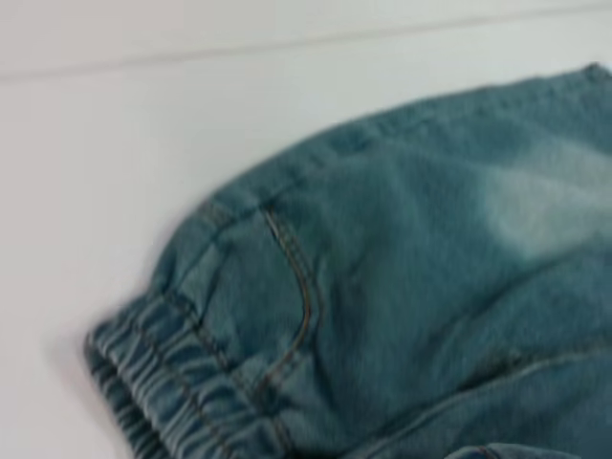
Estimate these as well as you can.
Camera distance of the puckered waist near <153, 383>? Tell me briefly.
It's about 0.245 meters away.

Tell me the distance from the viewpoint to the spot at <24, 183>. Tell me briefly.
The depth is 0.302 meters.

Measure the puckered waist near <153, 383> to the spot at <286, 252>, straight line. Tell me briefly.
roughly 0.093 meters

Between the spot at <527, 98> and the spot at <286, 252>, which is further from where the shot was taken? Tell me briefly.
The spot at <527, 98> is more distant.

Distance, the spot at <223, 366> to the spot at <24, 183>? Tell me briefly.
Approximately 0.143 meters.

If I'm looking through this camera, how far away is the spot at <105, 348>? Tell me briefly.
Its depth is about 0.247 meters.

